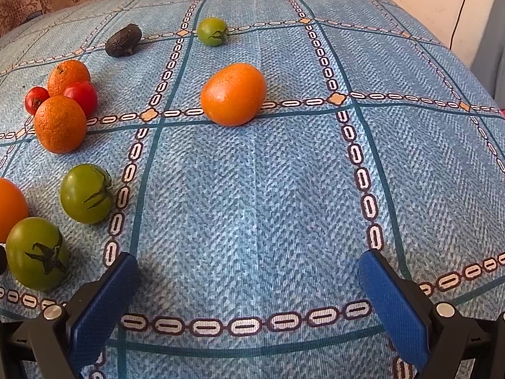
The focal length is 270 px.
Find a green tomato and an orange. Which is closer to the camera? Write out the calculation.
Green tomato: pixel (35, 250), depth ≈ 8.7 cm
Orange: pixel (232, 98), depth ≈ 14.4 cm
Depths: 8.7 < 14.4
Answer: green tomato
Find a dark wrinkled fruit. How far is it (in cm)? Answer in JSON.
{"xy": [121, 44], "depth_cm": 20.9}
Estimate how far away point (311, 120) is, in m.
0.160
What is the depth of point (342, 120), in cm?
15.8
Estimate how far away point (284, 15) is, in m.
0.256
